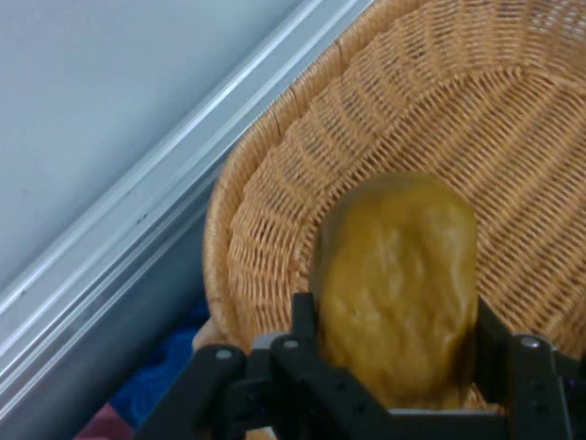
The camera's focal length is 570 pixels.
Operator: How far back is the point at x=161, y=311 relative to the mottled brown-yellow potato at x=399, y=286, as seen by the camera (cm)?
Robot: 26.3 cm.
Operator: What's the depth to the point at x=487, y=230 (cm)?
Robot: 37.8 cm.
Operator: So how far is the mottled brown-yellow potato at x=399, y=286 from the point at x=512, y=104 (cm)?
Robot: 30.6 cm.
